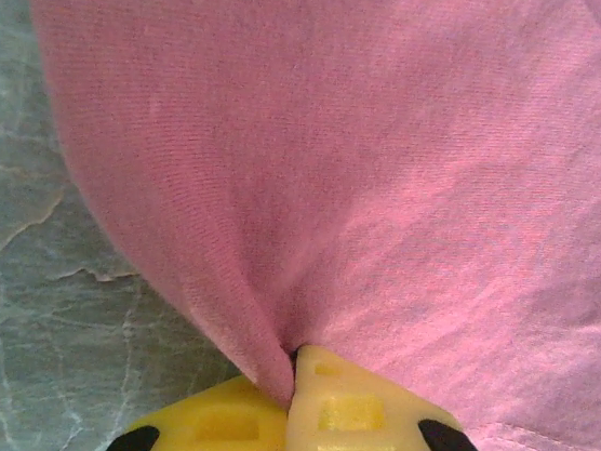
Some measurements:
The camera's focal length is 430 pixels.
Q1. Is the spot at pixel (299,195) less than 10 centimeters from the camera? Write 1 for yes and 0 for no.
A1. 1

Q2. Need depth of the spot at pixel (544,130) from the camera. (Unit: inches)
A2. 3.2 inches, roughly.

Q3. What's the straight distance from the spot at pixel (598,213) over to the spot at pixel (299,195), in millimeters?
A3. The distance is about 65 millimeters.

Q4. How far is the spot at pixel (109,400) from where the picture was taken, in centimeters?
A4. About 8.3 centimeters.

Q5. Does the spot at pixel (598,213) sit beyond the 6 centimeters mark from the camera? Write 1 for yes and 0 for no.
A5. 1

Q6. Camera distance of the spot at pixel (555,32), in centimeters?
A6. The spot at pixel (555,32) sits about 7.3 centimeters away.

